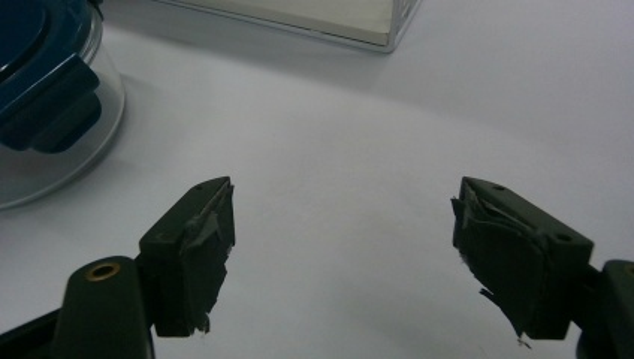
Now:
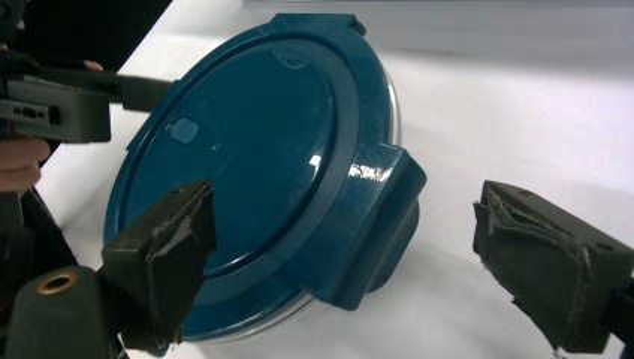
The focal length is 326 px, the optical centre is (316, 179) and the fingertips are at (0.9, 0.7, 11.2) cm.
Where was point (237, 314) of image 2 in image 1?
out of view
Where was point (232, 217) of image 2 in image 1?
out of view
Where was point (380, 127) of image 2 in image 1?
[75, 32]
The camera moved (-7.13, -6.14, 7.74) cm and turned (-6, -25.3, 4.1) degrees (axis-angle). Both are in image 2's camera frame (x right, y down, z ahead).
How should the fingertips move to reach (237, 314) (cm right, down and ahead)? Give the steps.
Match in image 1: out of view, so can't triangulate
Depth by eye ≈ 10.3 cm
Right of the camera = (x - centre x) * depth / focal length = (237 - 316) * 10.3 / 326 = -2.5 cm
Down from the camera = (y - centre y) * depth / focal length = (314 - 179) * 10.3 / 326 = 4.3 cm
From the fingertips = (right, down, depth) - fingertips = (-2.5, 4.3, 10.3) - (0.9, 0.7, 11.2) = (-3.4, 3.6, -0.9) cm
Between the fingers? no
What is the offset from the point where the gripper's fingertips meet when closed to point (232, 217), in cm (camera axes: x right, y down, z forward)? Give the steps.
Match in image 1: out of view, so can't triangulate
Depth by eye ≈ 11.7 cm
Right of the camera = (x - centre x) * depth / focal length = (232 - 316) * 11.7 / 326 = -3.0 cm
Down from the camera = (y - centre y) * depth / focal length = (217 - 179) * 11.7 / 326 = 1.4 cm
From the fingertips = (right, down, depth) - fingertips = (-3.0, 1.4, 11.7) - (0.9, 0.7, 11.2) = (-3.9, 0.7, 0.5) cm
Between the fingers? maybe
